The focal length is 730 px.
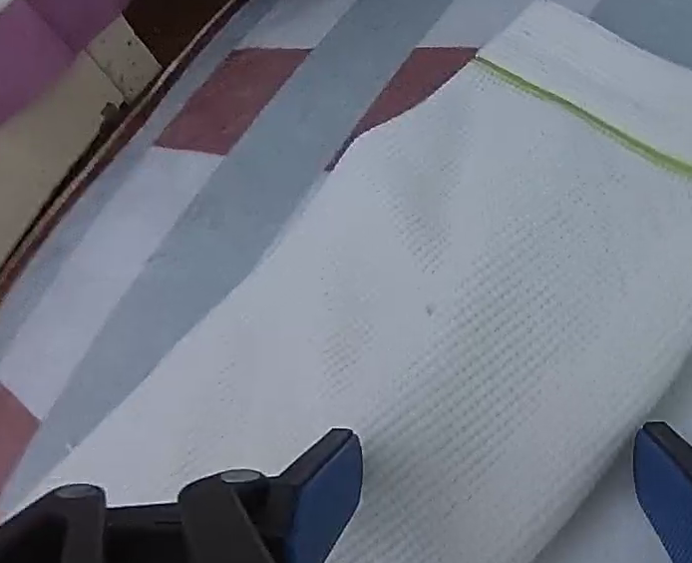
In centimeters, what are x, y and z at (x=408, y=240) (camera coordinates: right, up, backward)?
(1.6, 1.0, -18.7)

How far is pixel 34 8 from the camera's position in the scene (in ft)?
1.167

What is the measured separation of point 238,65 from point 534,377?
0.272m

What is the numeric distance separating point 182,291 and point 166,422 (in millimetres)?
91

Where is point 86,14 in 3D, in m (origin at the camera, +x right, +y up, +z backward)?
(-0.151, 0.145, -0.381)

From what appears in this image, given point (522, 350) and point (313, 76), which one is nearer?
point (522, 350)

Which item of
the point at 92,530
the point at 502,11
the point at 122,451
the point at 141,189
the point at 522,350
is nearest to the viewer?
the point at 92,530

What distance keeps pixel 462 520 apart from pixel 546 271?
0.058 meters

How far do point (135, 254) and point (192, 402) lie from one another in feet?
0.441

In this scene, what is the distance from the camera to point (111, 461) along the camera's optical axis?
0.189m

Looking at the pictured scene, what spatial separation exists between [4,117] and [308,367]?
0.273 metres

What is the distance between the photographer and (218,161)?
31.7 cm

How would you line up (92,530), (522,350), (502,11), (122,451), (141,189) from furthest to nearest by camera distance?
(141,189) > (502,11) > (122,451) > (522,350) > (92,530)

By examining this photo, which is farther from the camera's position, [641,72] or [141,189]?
[141,189]

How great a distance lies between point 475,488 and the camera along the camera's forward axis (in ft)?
0.463

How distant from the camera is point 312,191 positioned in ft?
0.881

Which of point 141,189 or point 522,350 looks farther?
point 141,189

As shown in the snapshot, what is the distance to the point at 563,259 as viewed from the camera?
160mm

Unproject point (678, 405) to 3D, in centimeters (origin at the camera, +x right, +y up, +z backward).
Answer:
(7.2, -2.8, -15.0)

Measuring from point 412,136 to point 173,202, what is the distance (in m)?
0.145

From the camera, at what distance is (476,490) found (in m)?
0.141

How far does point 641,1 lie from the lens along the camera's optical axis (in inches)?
9.56

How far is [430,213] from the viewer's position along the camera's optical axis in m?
0.188
